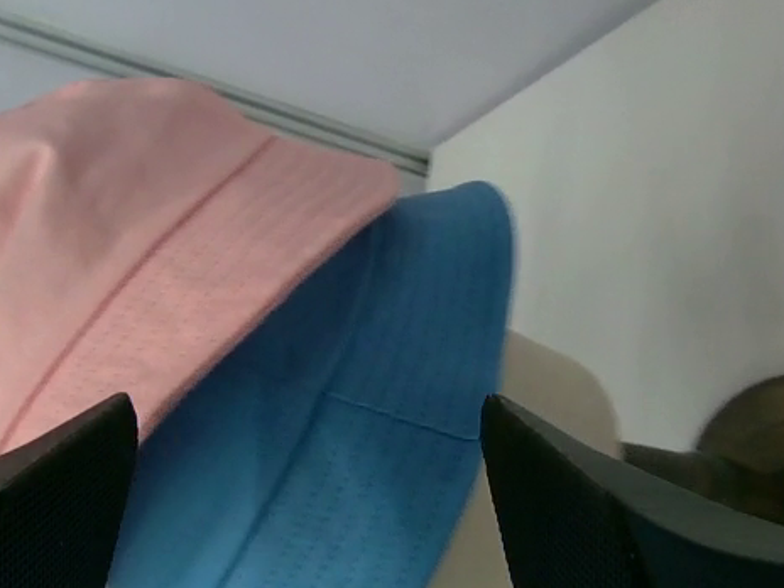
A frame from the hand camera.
- Which half of a mirrored copy of this photo contains the pink hat located at (115, 227), right or left? Return JSON.
- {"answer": "right"}
- Would sliding the blue hat located at (303, 484) a little leftward in the image bring it nearer to the pink hat located at (115, 227)? Return JSON.
- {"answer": "yes"}
